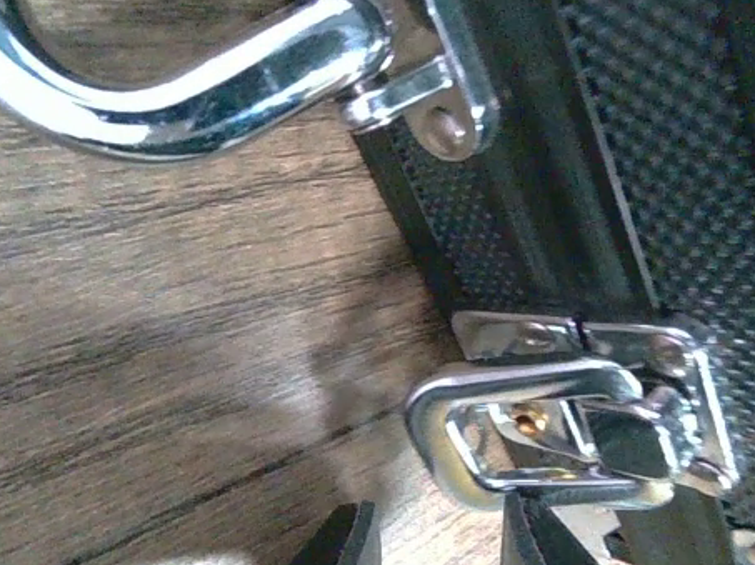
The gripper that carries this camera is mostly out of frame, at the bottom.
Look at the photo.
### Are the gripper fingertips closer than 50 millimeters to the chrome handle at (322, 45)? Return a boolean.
false

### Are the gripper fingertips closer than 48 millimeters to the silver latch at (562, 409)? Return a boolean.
true

